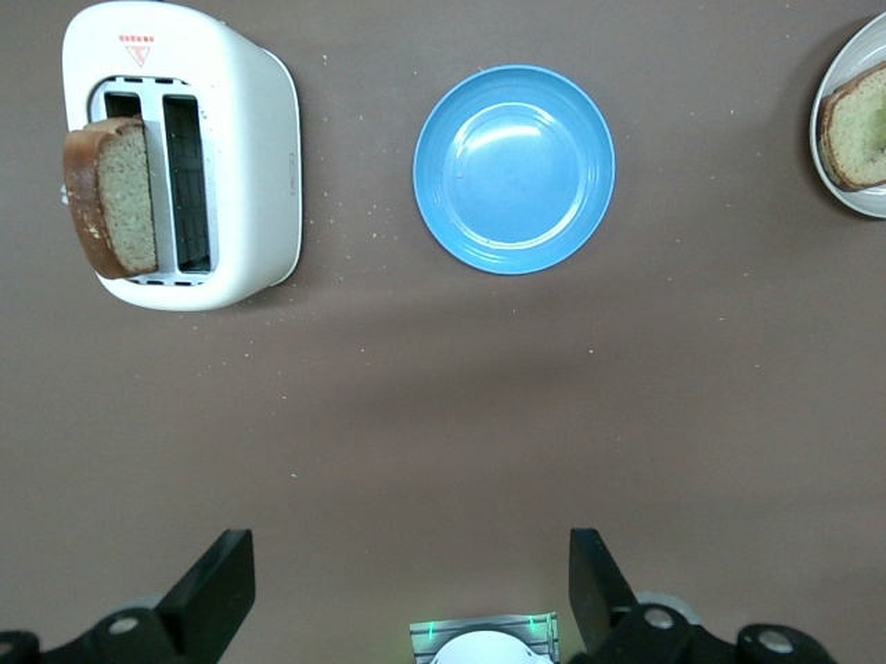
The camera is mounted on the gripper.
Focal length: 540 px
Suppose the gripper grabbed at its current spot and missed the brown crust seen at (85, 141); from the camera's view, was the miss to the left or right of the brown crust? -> right
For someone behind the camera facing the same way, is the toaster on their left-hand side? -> yes
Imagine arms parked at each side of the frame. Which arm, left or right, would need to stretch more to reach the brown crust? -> right
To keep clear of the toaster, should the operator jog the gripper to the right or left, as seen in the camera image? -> right
